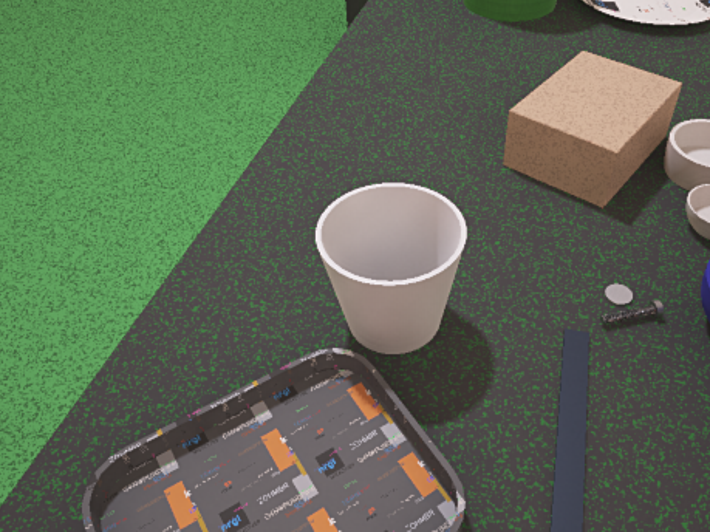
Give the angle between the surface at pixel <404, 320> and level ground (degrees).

80 degrees.

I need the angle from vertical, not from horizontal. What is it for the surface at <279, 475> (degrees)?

90 degrees.

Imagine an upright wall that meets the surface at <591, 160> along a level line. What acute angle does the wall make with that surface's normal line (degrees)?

90 degrees.

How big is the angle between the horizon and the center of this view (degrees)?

45 degrees.

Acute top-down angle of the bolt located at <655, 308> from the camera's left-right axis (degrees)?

10 degrees.

